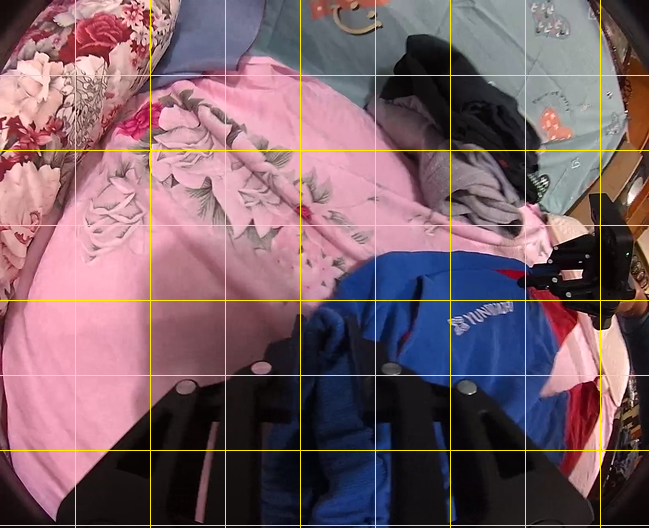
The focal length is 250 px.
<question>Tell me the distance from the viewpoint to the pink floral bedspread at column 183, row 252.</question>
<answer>5.5 inches</answer>
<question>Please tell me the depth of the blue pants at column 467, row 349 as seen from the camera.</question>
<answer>6.3 inches</answer>
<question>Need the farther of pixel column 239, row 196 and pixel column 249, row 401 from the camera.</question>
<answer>Pixel column 239, row 196</answer>
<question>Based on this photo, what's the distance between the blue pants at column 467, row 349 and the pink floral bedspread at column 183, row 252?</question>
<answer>8.3 inches</answer>
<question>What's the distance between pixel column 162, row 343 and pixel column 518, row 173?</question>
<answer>16.2 inches</answer>
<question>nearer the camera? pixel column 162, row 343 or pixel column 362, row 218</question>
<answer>Pixel column 162, row 343</answer>
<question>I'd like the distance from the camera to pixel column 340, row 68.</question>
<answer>12.6 inches</answer>
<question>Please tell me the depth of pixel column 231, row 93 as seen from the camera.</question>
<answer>8.9 inches</answer>
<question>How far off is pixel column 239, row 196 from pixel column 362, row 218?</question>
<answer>4.0 inches</answer>
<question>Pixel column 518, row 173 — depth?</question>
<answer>9.8 inches</answer>
